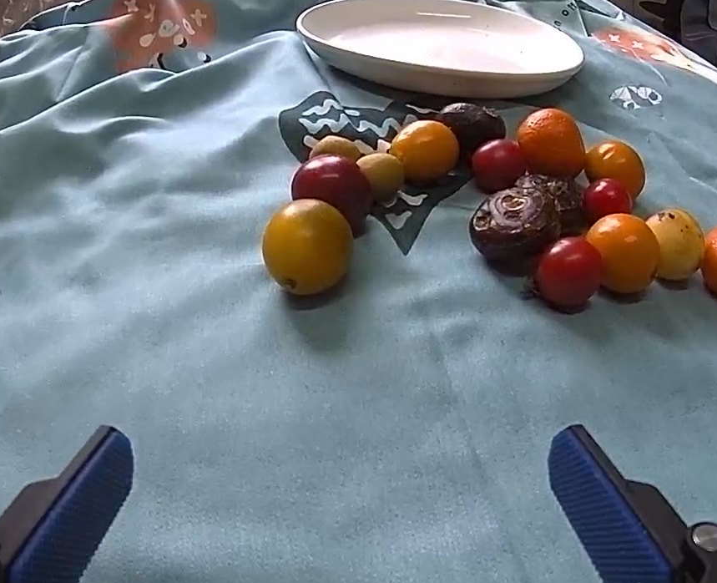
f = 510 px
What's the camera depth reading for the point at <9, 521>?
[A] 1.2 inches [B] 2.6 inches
B
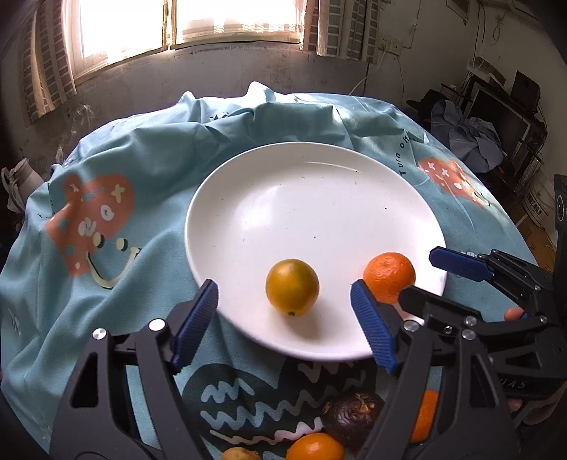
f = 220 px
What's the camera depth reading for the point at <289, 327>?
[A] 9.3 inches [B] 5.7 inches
B
